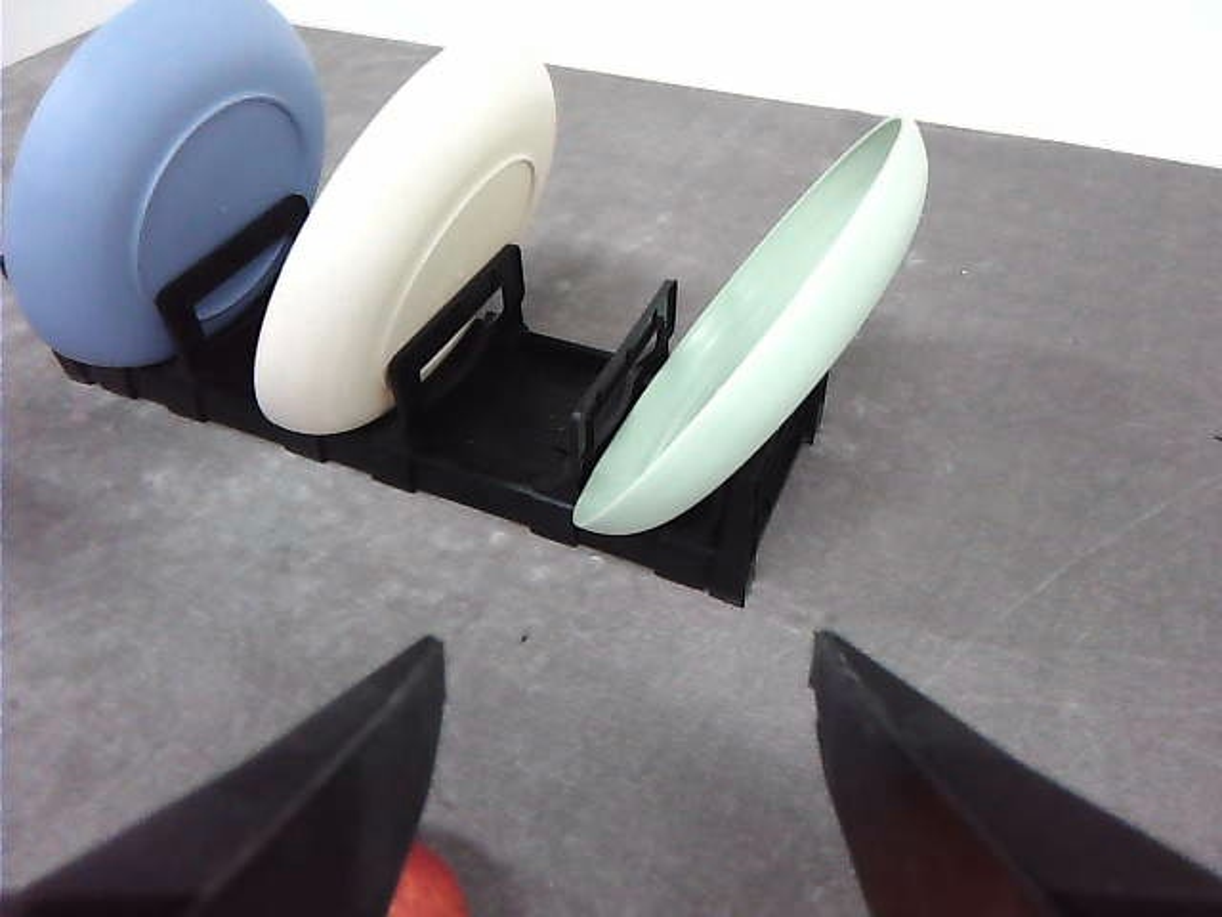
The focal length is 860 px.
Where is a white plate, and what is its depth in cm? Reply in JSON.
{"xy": [440, 182], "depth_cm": 30.8}
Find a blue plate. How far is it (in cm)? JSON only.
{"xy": [180, 123], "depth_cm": 35.8}
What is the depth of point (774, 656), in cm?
34.8
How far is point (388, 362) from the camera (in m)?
0.36
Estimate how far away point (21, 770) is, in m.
0.32
